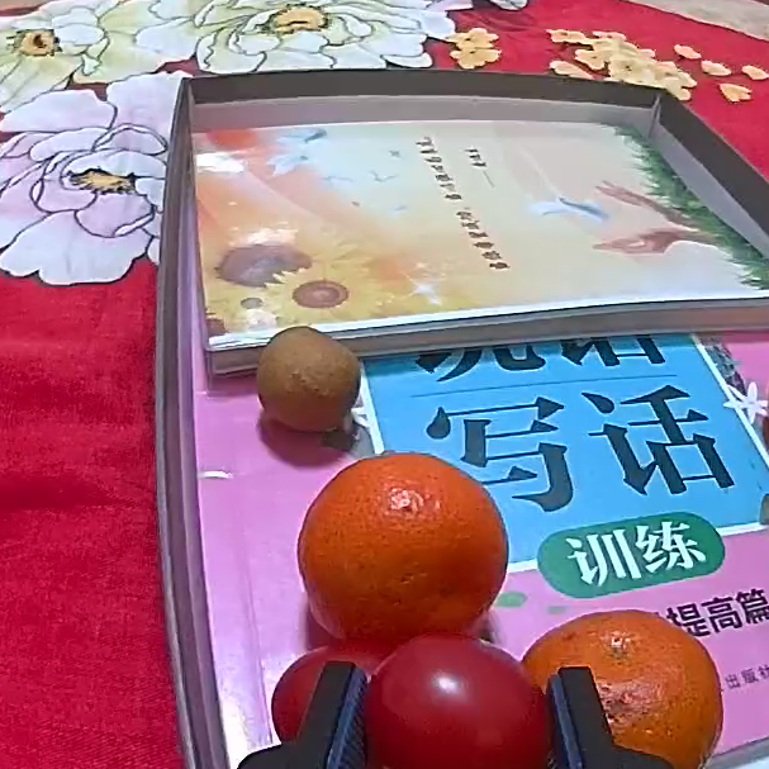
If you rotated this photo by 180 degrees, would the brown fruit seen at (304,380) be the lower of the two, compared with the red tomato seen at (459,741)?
Yes
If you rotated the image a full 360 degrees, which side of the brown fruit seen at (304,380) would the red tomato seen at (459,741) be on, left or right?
Right
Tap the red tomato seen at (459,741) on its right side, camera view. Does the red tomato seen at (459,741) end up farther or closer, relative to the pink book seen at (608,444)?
Farther
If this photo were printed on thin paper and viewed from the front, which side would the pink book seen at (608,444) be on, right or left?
Right
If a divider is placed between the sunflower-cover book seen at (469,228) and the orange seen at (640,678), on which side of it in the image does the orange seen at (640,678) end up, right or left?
Right
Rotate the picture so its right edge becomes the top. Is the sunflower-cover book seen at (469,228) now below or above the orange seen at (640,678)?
Below
